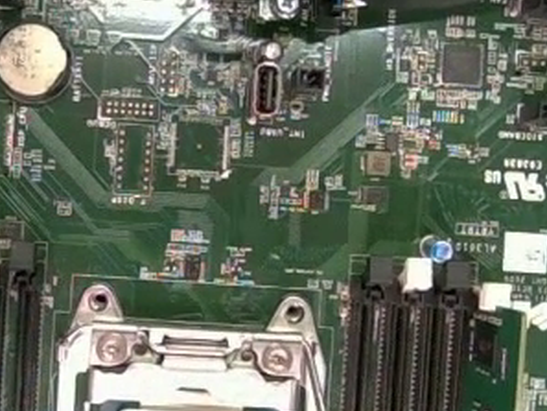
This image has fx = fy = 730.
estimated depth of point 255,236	21.0cm
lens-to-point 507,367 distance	19.1cm
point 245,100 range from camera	21.0cm
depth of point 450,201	21.9cm
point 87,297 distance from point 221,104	6.7cm
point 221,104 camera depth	20.9cm
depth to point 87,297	20.1cm
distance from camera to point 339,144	21.4cm
